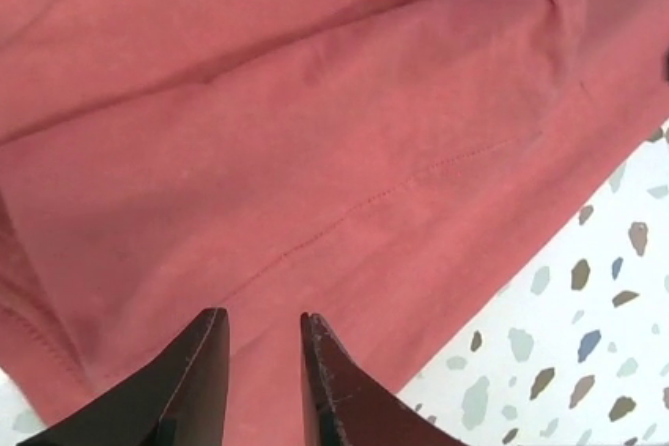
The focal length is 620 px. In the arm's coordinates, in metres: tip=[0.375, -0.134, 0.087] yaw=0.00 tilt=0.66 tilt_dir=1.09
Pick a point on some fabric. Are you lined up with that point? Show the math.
Fabric: pixel (114, 89)
Going straight down, the gripper lands at: (209, 252)
Gap right in the image ≈ -0.025 m
Gap up in the image ≈ 0.051 m
Image right, in the arm's axes = (cos(yaw), sin(yaw)) = (cos(0.00), sin(0.00)) = (1.000, 0.000)
Image up, in the arm's axes = (-sin(yaw), cos(yaw)) = (0.000, 1.000)
Move = gap right · image right + gap up · image up = -0.025 · (1.000, 0.000) + 0.051 · (0.000, 1.000) = (-0.025, 0.051) m
Goal = tip + move = (0.375, -0.134) + (-0.025, 0.051) = (0.350, -0.083) m
Length of the move = √((-0.025)² + 0.051²) = 0.057 m
Lined up (within 0.02 m)? 0.057 ≥ 0.02, so no
